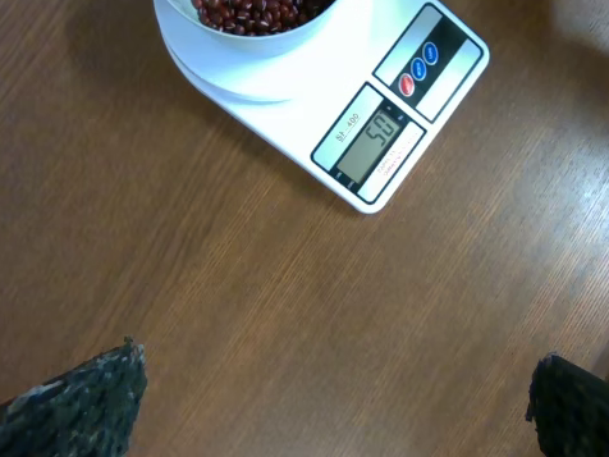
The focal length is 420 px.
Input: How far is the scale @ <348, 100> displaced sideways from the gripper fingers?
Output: right by 0.3 cm
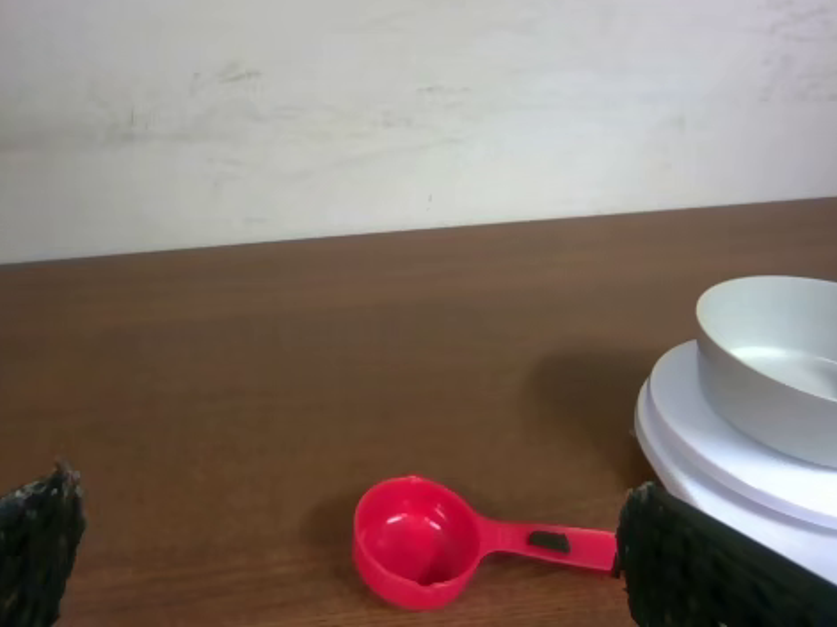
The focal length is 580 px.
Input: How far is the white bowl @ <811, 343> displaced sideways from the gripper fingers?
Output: right by 25.9 cm
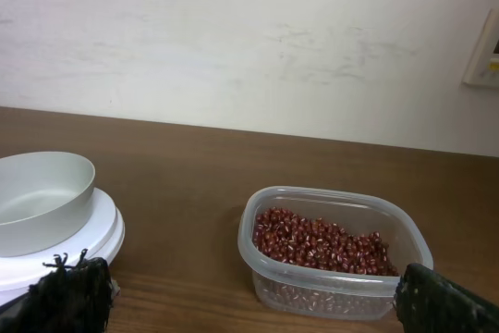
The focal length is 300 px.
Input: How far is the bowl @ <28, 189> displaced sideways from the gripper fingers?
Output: left by 24.7 cm
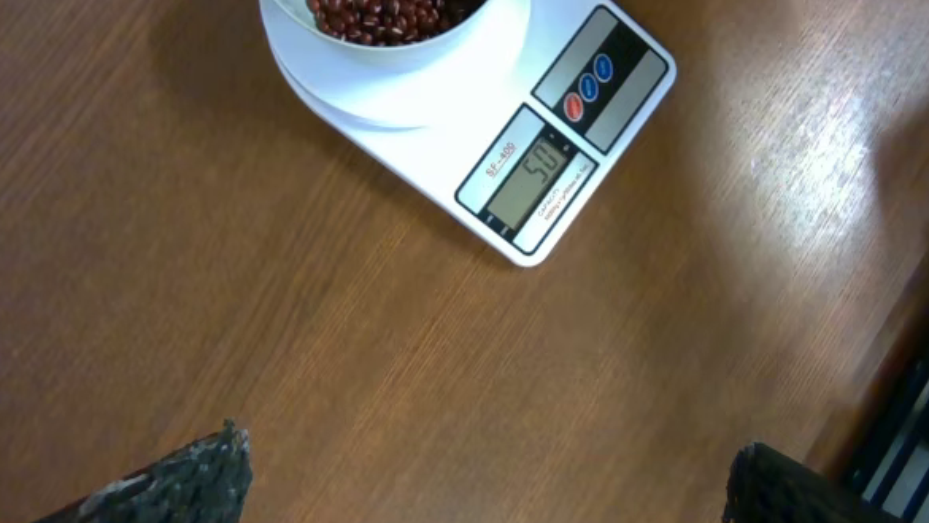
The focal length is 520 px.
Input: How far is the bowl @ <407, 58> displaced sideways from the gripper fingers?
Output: left by 4.2 cm
